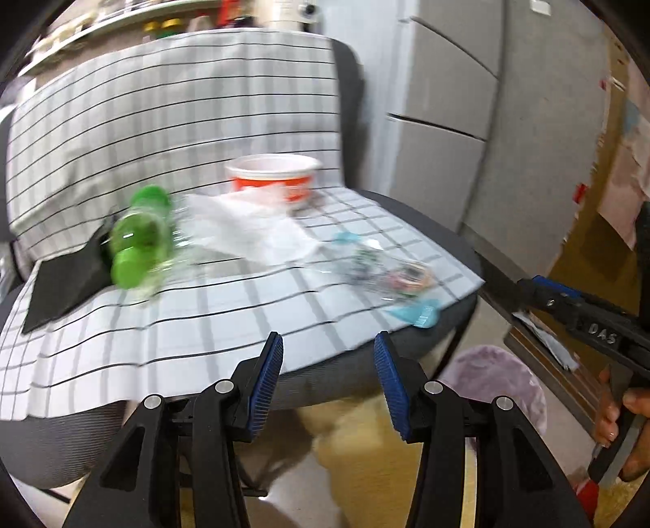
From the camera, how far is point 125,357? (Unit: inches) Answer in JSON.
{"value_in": 5.4}
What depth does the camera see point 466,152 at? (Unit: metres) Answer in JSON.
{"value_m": 0.653}
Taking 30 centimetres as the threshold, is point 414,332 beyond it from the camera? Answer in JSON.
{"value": false}
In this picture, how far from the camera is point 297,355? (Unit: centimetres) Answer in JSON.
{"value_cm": 17.5}
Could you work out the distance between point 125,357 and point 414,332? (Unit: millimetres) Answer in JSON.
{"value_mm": 241}
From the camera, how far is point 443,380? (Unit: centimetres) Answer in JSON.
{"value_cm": 36.4}
